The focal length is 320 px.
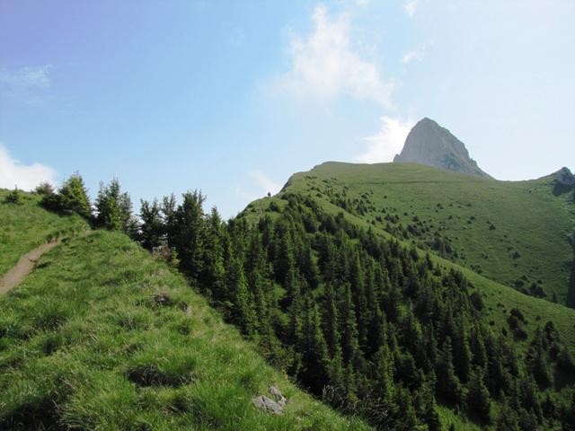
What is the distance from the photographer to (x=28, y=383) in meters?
6.24

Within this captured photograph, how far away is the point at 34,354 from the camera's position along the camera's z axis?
7715 millimetres

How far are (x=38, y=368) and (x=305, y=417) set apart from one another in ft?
18.8

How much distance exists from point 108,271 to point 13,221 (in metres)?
21.9

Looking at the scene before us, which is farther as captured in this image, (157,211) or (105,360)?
(157,211)

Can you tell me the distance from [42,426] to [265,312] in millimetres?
73135

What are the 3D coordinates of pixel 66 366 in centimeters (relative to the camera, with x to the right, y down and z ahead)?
(-452, 309, 650)

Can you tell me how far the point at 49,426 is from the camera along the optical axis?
5.39 meters

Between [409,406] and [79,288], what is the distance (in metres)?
81.3

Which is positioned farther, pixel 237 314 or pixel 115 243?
pixel 237 314

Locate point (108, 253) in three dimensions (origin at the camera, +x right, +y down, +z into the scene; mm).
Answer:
(-10196, 2172, 18094)

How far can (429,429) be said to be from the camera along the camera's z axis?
76.6 m

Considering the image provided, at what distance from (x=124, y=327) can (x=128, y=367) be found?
2021 millimetres

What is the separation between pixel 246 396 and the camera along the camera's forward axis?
592cm

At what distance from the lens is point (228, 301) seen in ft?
188

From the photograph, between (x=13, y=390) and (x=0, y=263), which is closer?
(x=13, y=390)

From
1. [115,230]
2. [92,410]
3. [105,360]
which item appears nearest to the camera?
[92,410]

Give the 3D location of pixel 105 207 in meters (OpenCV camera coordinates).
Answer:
(-22.72, -0.95, 39.72)

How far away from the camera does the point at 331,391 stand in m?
8.30

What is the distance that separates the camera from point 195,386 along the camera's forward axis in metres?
5.88

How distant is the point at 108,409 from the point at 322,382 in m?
70.9

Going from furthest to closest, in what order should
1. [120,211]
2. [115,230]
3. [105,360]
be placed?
[120,211] → [115,230] → [105,360]

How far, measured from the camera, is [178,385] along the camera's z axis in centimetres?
616
